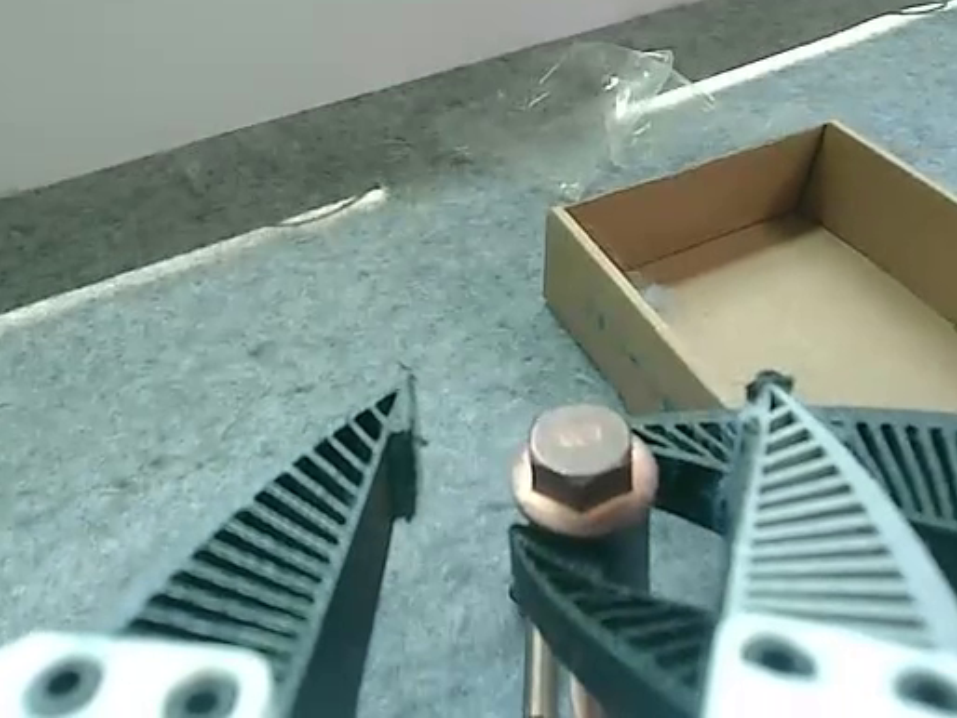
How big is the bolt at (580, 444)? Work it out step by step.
Real size ≈ 1.5 cm
Opposite edges: (580, 406), (580, 510)
Apparent size = 510 − 406 = 104 px
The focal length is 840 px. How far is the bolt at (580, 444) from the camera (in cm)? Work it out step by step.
Distance from the camera = focal length × real size / apparent size = 840 × 1.5 / 104 = 12.1 cm
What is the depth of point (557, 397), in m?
0.330
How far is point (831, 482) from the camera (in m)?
0.094
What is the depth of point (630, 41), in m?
0.560
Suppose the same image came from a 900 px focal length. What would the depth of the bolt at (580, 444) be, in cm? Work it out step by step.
Distance from the camera = focal length × real size / apparent size = 900 × 1.5 / 104 = 13.0 cm
